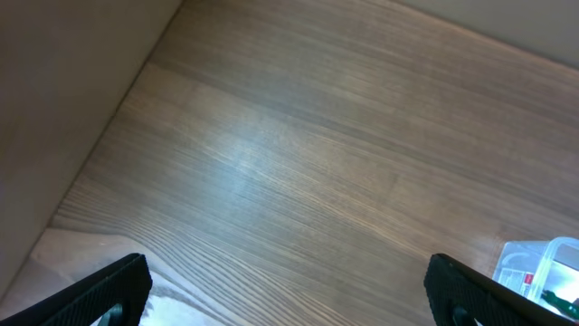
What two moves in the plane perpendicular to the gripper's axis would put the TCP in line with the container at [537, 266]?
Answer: right 28.0 centimeters; down 17.7 centimeters
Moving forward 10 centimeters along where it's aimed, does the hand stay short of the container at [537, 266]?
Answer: yes
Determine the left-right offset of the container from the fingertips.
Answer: right 28.0 centimeters
